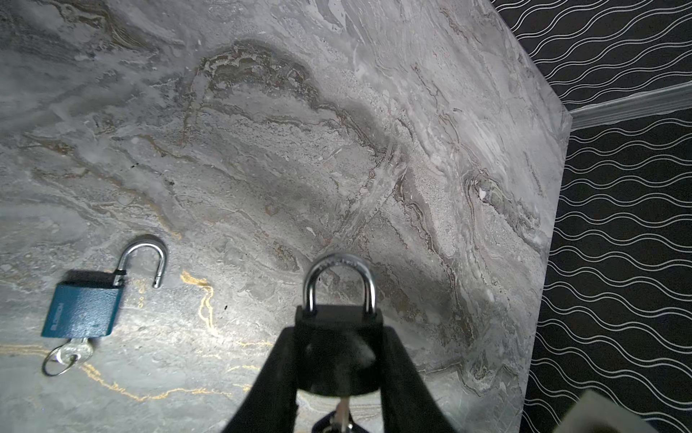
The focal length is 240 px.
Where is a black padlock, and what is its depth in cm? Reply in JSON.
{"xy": [337, 337], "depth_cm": 8.1}
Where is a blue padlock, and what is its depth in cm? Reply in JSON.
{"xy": [83, 310], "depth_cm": 17.7}
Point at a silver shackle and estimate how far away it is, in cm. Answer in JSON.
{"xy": [152, 242], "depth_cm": 20.2}
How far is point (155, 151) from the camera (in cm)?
20.7
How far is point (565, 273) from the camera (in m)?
0.565
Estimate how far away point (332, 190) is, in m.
0.288
